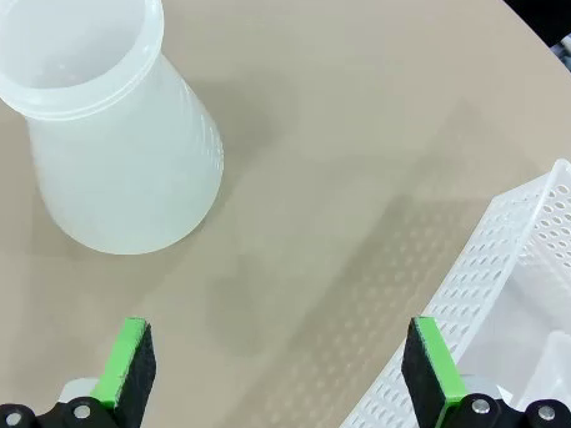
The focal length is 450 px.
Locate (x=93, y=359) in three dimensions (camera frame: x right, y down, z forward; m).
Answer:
(-0.112, 0.087, 0.241)

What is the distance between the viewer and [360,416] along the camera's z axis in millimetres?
257

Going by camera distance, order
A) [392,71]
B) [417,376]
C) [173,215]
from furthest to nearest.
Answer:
[392,71] → [173,215] → [417,376]

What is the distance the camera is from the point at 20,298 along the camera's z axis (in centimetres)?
23.5

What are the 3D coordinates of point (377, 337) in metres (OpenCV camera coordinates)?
(0.059, 0.079, 0.278)

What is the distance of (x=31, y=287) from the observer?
23.7 centimetres

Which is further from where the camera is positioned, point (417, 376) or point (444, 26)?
point (444, 26)

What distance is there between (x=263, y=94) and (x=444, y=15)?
16.3 centimetres

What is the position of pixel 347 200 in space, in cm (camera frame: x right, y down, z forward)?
(3.9, -0.9, 28.3)

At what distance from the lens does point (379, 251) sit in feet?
0.93

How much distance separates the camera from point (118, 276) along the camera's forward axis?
249mm

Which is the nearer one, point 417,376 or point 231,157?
point 417,376

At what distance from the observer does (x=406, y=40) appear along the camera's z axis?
1.001 feet

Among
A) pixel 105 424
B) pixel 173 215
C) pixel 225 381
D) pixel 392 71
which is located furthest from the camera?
pixel 392 71

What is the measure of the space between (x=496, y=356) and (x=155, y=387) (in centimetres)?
23.5

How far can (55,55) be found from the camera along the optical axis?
95 mm

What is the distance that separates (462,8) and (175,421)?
1.194 feet

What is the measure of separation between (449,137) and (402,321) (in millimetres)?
131

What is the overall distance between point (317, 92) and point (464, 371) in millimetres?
216

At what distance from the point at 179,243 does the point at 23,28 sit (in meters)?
0.18

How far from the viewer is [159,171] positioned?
167 millimetres

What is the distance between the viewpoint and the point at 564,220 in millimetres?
274

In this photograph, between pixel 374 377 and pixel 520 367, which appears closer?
pixel 374 377
